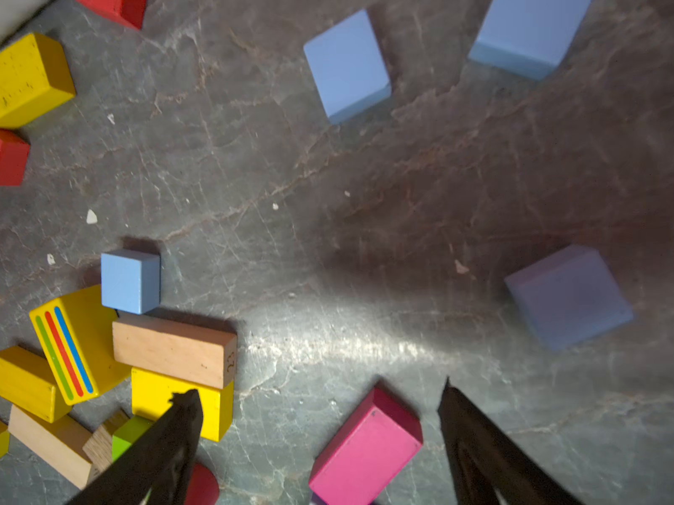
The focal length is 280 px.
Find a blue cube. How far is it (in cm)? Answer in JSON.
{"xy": [347, 65], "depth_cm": 11.8}
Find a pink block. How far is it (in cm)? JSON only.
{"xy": [364, 450], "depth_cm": 13.8}
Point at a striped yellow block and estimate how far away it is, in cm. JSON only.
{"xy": [70, 344], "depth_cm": 15.9}
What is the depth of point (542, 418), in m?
0.131
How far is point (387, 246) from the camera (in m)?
0.138
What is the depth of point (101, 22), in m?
0.160
